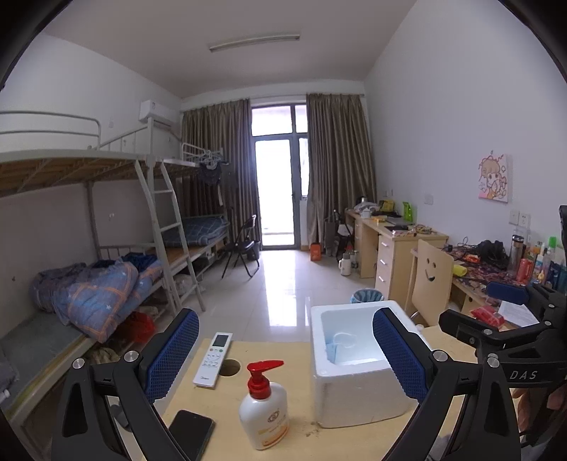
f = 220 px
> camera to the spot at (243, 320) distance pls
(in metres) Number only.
1.83
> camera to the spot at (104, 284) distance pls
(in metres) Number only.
0.97
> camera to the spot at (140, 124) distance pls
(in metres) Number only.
2.25
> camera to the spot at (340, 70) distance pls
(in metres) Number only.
2.62
